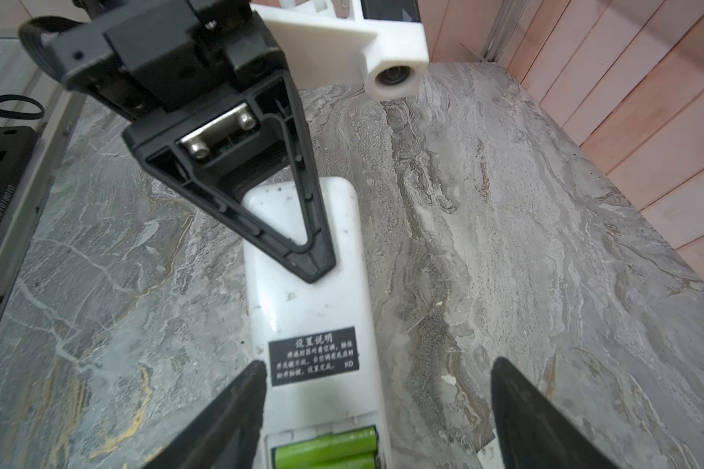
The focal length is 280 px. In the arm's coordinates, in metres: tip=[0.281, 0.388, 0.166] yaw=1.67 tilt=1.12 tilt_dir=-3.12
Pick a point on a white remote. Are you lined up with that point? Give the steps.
White remote: at (309, 308)
Spot straight below the gripper: (363, 388)
Offset right in the image ≈ -0.025 m
Offset up in the image ≈ 0.027 m
Image right, in the arm's axes = (cos(yaw), sin(yaw)) = (cos(1.67), sin(1.67)) = (-0.099, 0.995)
Image up, in the arm's axes = (-sin(yaw), cos(yaw)) = (-0.995, -0.099)
Move = offset right × image right + offset up × image up = -0.025 × (-0.099, 0.995) + 0.027 × (-0.995, -0.099) = (-0.024, -0.028) m
Target = tip + move = (0.281, 0.388) + (-0.024, -0.028) = (0.257, 0.360) m
Distance to move = √((-0.024)² + (-0.028)²) = 0.037 m
Lined up (within 0.02 m)? 0.037 ≥ 0.02, so no
